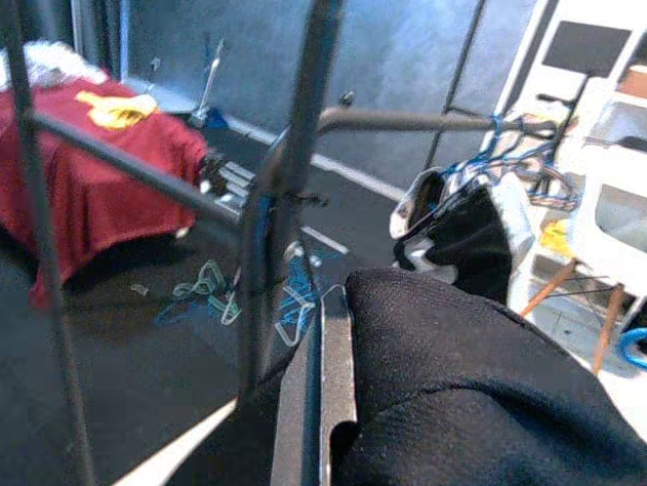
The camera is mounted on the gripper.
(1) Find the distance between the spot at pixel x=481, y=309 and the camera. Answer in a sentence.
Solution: The spot at pixel x=481, y=309 sits 4 inches from the camera.
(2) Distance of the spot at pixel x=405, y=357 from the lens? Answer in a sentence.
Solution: In camera coordinates, the spot at pixel x=405, y=357 has a depth of 3 inches.
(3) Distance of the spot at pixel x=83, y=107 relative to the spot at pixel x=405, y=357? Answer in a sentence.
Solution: The spot at pixel x=405, y=357 and the spot at pixel x=83, y=107 sit about 66 inches from each other.
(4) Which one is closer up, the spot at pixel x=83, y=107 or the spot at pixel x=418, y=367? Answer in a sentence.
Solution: Of the two, the spot at pixel x=83, y=107 and the spot at pixel x=418, y=367, the one nearest the camera is the spot at pixel x=418, y=367.
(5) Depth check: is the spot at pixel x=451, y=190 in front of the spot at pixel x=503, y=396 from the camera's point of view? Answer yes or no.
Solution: no
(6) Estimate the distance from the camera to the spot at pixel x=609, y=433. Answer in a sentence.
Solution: The camera's distance to the spot at pixel x=609, y=433 comes out to 3 inches.
